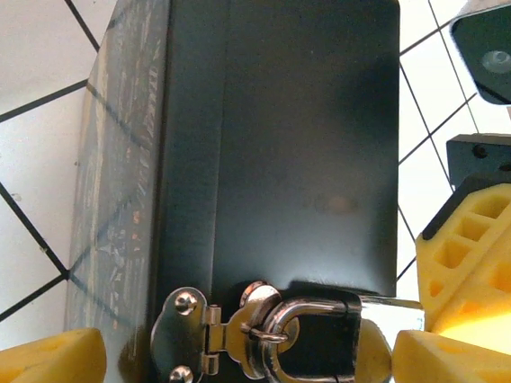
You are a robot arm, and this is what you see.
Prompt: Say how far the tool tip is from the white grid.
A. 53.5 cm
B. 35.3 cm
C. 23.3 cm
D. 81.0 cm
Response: C. 23.3 cm

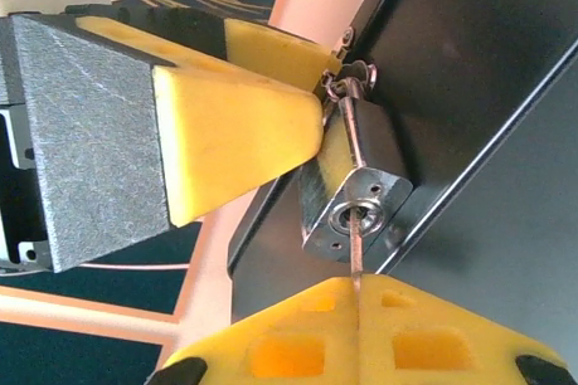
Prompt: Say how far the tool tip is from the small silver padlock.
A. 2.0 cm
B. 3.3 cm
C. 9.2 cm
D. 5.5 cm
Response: B. 3.3 cm

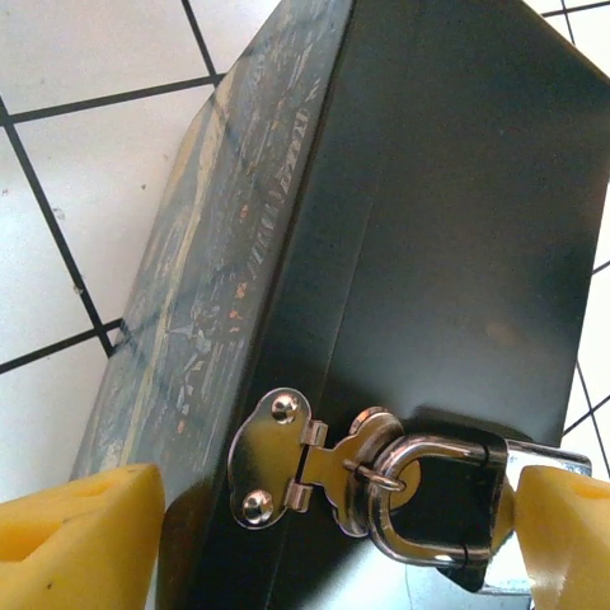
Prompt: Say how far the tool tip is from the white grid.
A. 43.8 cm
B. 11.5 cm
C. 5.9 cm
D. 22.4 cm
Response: D. 22.4 cm

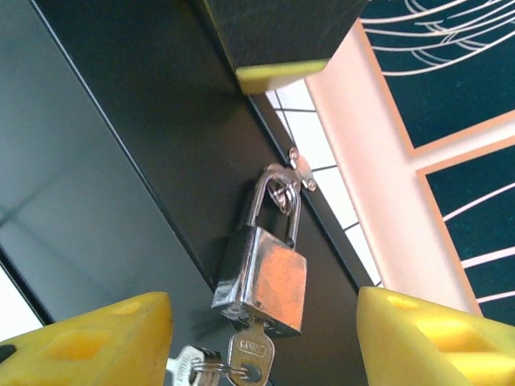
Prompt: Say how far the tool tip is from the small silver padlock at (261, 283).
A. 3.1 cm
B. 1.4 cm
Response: B. 1.4 cm

